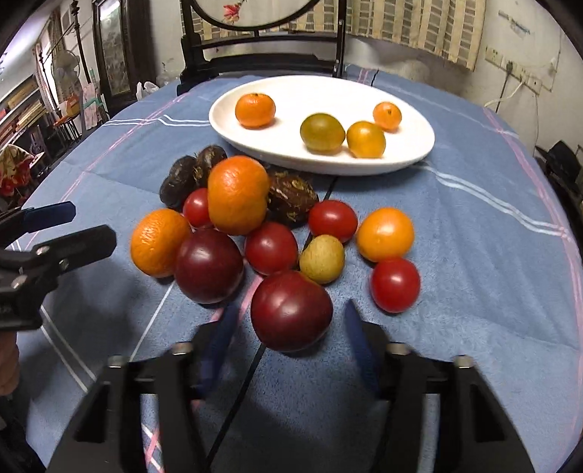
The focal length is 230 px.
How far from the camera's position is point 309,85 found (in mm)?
304

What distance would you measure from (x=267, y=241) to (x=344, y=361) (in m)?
0.077

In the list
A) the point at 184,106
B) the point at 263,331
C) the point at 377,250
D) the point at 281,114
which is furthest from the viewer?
the point at 184,106

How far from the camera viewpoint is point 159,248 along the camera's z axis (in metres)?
0.114

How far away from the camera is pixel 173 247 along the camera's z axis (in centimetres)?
11.9

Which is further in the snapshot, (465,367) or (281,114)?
(281,114)

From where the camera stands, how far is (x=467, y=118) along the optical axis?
33.0cm

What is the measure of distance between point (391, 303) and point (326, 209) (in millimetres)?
67

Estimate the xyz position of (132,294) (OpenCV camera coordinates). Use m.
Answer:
(-0.109, 0.039, 0.129)

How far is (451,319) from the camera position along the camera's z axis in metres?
0.114

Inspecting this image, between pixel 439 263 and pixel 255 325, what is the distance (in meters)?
0.129

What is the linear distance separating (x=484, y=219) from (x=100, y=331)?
33.1 cm

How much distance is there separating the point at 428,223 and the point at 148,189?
25.6 centimetres

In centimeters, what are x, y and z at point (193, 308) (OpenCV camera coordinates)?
(-5.9, 4.3, 12.5)

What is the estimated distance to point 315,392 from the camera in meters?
0.097

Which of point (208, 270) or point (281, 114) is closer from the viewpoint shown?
point (208, 270)

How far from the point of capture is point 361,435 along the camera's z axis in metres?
0.080

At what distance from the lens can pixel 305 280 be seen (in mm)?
101

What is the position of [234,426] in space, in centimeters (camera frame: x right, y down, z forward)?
(-2.9, 9.5, 8.4)

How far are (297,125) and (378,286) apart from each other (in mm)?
210

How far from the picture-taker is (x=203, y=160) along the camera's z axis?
0.160 m

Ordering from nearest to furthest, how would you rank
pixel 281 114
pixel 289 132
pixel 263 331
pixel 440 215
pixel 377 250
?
pixel 263 331, pixel 377 250, pixel 440 215, pixel 289 132, pixel 281 114

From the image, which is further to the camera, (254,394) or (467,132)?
(467,132)
